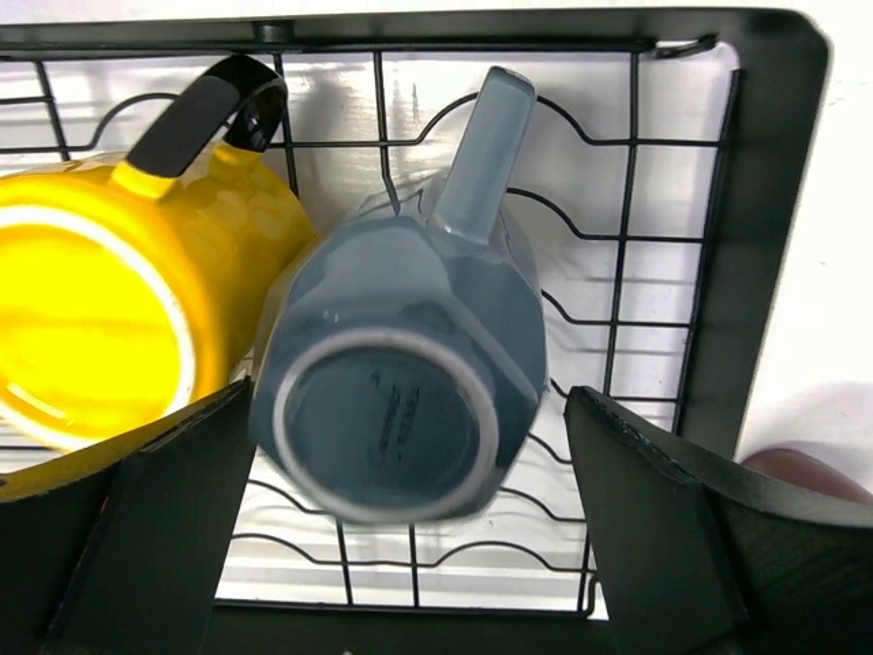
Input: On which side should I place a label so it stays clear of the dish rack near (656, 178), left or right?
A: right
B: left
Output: B: left
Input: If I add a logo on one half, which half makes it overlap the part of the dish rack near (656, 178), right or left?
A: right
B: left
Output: A: right
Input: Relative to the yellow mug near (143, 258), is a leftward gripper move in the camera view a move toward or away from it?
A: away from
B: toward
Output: B: toward
